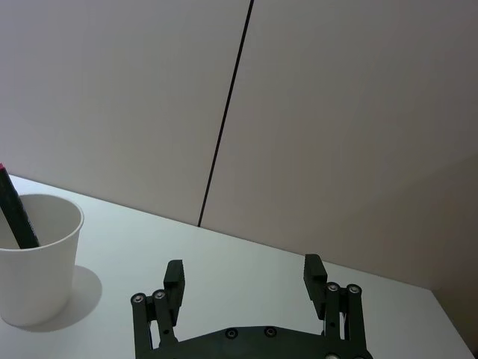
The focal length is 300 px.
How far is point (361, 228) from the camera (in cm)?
48.0
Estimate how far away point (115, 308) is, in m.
0.344
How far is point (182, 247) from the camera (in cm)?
46.4
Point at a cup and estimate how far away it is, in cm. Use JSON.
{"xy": [35, 274], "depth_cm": 26.0}
